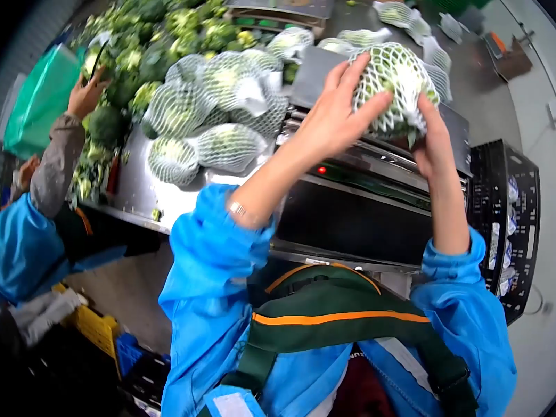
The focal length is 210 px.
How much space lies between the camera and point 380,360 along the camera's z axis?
0.150 meters

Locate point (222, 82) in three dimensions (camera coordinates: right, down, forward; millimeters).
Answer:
(-125, -262, 385)

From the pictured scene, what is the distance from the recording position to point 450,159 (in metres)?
0.200

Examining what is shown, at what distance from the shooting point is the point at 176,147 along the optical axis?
1.464 feet

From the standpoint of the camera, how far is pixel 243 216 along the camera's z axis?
232 mm

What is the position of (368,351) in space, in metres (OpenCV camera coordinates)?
(0.086, 0.147, 0.168)

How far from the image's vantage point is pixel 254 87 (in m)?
0.395

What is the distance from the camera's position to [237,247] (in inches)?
8.34

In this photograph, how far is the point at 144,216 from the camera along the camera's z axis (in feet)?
1.741

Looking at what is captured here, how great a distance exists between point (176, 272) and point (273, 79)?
1.510ft

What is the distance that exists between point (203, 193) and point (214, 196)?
0.048 feet

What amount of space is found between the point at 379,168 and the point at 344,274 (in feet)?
0.917

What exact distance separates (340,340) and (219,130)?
46.0 cm

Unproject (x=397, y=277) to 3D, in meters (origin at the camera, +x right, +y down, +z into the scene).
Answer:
(0.717, 0.432, 1.114)

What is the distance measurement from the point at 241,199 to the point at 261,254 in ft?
0.249

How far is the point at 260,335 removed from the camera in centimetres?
19.8

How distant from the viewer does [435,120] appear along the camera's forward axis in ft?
0.625
